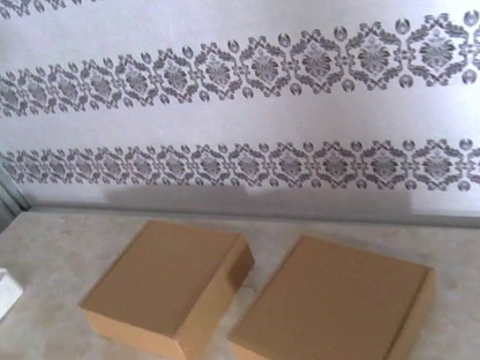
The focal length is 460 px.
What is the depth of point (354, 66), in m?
0.464
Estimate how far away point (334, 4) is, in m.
0.428
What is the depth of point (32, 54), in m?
0.599
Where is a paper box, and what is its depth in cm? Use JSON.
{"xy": [328, 335], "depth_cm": 41.5}
